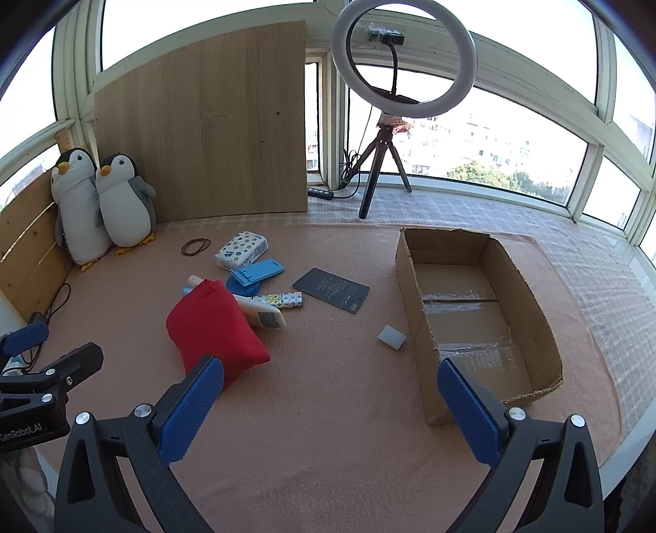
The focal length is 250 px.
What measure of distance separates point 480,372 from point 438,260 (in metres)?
0.192

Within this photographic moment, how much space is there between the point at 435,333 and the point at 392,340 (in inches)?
2.40

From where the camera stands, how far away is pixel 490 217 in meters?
0.526

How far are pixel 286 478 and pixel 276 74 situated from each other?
0.593 meters

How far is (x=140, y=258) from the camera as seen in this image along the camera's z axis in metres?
0.415

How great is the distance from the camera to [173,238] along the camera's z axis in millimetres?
458

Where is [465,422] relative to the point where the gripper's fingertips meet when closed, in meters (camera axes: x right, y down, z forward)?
(0.049, 0.014, -0.056)

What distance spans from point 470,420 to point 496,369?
248 mm

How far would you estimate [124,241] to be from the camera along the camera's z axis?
41.3 cm

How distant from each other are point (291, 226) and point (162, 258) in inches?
10.38

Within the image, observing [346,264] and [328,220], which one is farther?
[328,220]

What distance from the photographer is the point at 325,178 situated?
1.898 feet

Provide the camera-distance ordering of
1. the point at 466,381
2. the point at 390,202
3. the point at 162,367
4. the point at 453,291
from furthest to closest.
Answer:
the point at 390,202 > the point at 453,291 > the point at 162,367 > the point at 466,381

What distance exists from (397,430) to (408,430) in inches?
0.47

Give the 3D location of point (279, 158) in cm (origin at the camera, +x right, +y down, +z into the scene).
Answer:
(-9.6, -24.3, 44.0)

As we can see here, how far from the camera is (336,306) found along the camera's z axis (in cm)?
33.4

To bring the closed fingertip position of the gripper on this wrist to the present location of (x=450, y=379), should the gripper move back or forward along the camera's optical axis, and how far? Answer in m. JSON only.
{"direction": "back", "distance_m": 0.040}

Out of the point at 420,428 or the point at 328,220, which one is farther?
the point at 328,220

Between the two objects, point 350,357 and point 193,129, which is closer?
point 350,357

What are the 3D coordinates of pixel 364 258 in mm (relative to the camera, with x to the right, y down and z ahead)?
(56, -41, 402)

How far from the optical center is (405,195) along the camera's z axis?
56.9cm

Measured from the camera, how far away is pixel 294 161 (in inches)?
17.48

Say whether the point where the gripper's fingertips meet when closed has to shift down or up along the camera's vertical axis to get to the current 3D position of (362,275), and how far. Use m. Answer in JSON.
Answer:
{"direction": "up", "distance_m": 0.049}

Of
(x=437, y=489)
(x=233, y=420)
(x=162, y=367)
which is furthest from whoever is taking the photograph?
(x=162, y=367)

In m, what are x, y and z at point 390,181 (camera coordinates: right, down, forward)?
(0.153, -0.260, 0.592)

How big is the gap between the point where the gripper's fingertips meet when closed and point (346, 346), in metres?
0.169

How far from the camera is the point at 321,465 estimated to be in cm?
19.7
